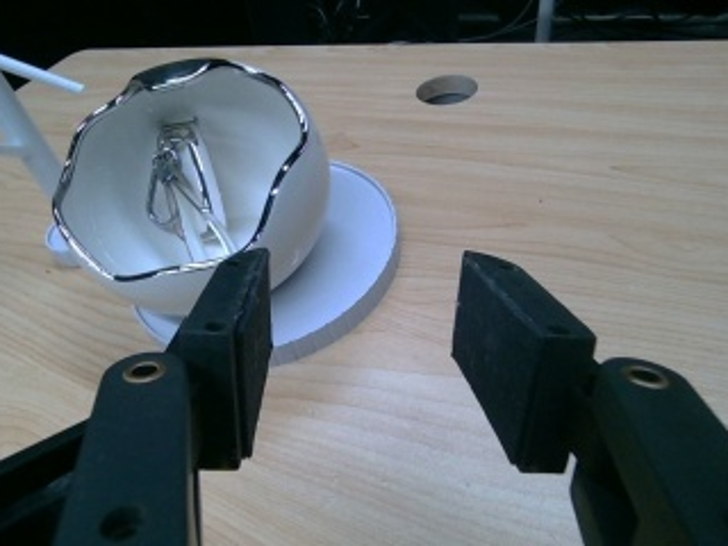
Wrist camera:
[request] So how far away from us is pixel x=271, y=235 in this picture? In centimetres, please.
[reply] 21.3 cm
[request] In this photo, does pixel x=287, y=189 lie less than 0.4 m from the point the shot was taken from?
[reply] yes
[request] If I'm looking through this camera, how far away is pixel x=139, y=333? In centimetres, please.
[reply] 28.0 cm
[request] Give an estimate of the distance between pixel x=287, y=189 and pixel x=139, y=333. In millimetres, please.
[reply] 140 mm
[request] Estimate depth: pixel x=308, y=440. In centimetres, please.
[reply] 22.3 cm
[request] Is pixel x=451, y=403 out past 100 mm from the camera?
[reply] yes
